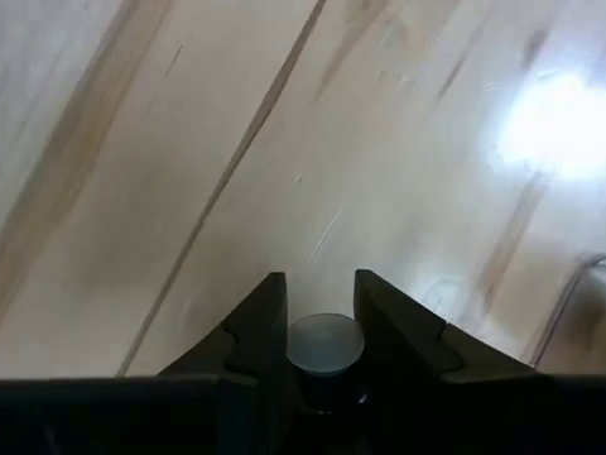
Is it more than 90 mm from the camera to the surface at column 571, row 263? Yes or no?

yes

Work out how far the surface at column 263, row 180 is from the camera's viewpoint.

The camera is 125 mm from the surface at column 263, row 180.

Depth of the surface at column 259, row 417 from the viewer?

Its depth is about 61 mm.

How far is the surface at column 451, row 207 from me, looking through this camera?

Around 161 mm.

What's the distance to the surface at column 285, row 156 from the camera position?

Around 126 mm.

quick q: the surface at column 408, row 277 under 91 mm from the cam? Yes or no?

no

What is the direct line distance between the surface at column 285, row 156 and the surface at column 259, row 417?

My estimate is 82 mm.

